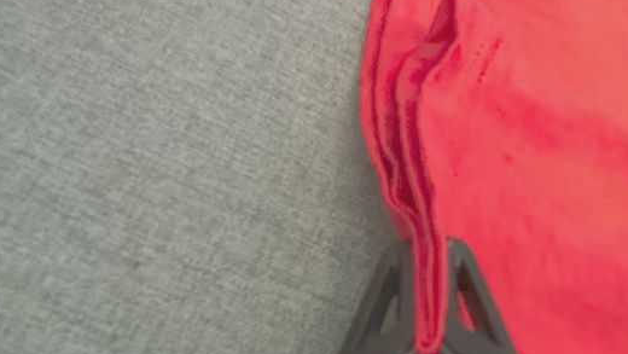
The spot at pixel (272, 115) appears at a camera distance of 5.5 inches.
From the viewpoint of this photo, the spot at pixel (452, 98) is 5.8 inches away.
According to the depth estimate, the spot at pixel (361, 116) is 5.7 inches from the camera.
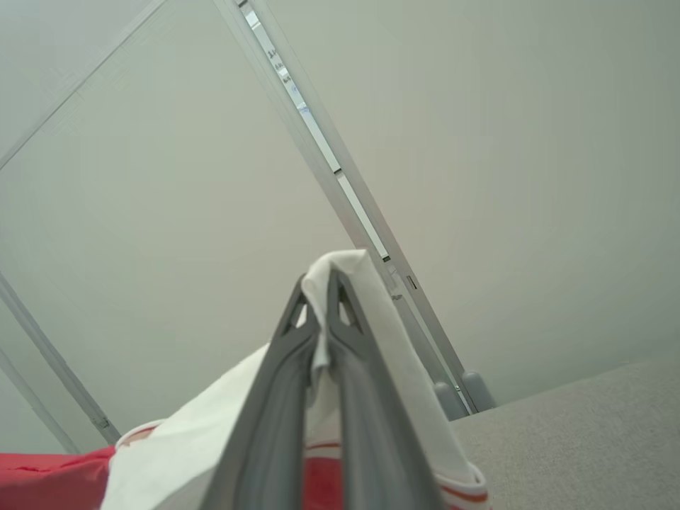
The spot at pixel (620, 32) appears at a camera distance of 23.1 inches.
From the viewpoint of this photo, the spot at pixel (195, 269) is 33.0 inches away.
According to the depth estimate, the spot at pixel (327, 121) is 27.9 inches from the camera.
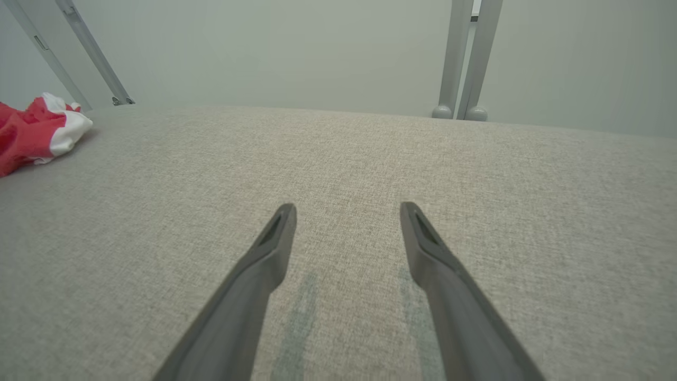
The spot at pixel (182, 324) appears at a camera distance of 4.8 inches.
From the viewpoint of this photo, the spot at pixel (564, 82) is 17.6 inches away.
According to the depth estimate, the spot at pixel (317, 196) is 7.0 inches from the camera.
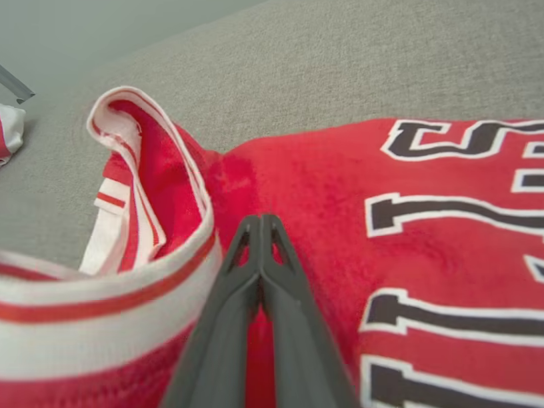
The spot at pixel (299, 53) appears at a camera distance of 8.8 inches.
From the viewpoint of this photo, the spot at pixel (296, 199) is 5.0 inches away.
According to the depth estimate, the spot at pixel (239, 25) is 11.7 inches from the camera.
